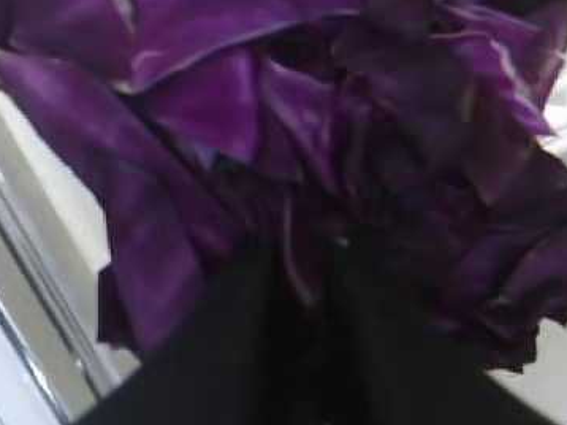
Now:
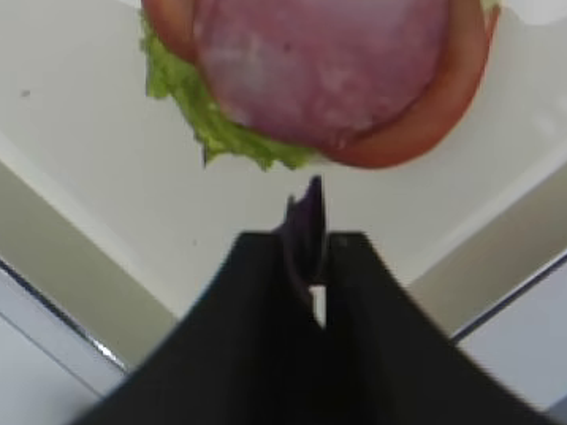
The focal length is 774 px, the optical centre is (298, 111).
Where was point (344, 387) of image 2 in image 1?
on the gripper
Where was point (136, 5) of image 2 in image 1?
out of view
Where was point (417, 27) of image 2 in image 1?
out of view
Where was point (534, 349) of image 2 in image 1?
out of view
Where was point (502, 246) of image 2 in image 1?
out of view
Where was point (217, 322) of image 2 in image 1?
on the gripper
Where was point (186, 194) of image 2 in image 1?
out of view
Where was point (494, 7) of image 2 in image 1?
out of view
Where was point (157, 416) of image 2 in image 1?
on the gripper
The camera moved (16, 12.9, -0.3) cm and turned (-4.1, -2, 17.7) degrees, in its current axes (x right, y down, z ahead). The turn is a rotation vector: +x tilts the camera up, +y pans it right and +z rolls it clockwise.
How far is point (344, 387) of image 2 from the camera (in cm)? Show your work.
Match in image 1: it moves with the camera, so can't triangulate
Depth by eye ≈ 9.5 cm
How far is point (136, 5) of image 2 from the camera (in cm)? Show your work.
Match in image 1: out of view, so can't triangulate
Depth by eye ≈ 22.0 cm
